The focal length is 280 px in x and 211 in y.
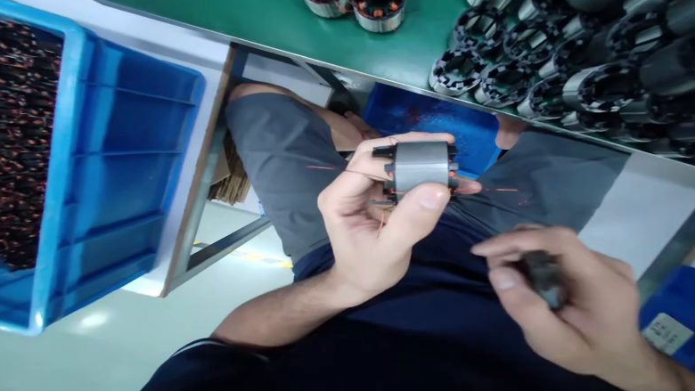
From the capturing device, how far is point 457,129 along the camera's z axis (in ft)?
3.27

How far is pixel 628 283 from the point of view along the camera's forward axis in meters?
0.14

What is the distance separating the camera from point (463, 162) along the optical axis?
39.66 inches

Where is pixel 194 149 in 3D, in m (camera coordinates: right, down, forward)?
(-0.235, -0.096, 0.472)

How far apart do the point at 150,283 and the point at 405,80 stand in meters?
0.65

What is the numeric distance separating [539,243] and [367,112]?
2.729ft

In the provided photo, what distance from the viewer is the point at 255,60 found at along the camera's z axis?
3.001 feet

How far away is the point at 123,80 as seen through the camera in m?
0.34

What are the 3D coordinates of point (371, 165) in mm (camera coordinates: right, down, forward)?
(14, -22, 153)

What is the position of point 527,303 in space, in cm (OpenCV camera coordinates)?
(10.0, 8.0, 14.5)

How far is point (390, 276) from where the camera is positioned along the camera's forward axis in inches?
6.65

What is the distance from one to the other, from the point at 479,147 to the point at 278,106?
2.698 feet

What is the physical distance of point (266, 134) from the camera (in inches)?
16.60

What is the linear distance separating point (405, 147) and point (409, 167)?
0.63 inches

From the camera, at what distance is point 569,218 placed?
357mm

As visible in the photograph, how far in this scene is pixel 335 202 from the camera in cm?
17.9
